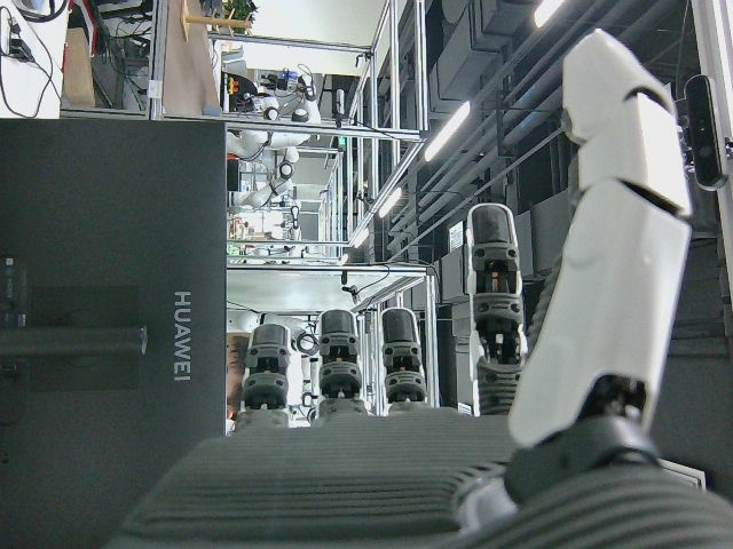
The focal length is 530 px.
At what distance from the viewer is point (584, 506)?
7.0 centimetres

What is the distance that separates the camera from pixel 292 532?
84 mm

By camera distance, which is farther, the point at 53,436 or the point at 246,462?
the point at 53,436

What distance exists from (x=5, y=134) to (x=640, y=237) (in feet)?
2.452

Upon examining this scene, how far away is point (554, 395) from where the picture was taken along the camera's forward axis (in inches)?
3.42

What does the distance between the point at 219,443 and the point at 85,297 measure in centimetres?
61.6

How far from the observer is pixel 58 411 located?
24.73 inches

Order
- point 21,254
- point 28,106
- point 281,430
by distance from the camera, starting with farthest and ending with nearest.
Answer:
point 28,106, point 21,254, point 281,430

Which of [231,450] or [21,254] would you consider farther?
[21,254]

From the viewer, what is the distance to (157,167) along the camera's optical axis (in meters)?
0.653

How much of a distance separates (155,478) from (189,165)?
385mm

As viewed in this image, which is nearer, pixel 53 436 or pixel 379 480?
pixel 379 480

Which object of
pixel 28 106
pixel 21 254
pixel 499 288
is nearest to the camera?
pixel 499 288

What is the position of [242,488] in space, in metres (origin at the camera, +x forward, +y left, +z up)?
(0.090, 0.021, -0.036)

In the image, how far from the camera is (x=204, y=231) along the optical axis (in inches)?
25.85

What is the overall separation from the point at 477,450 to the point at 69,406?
659 mm

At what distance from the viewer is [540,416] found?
0.288 feet

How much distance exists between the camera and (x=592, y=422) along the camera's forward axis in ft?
0.259

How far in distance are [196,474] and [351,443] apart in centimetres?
2.9

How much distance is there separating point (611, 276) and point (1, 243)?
0.717m

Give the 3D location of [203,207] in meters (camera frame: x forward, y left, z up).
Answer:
(0.658, 0.204, 0.087)

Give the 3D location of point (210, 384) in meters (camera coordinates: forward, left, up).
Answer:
(0.654, 0.195, -0.132)

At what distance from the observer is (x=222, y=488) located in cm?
9.0
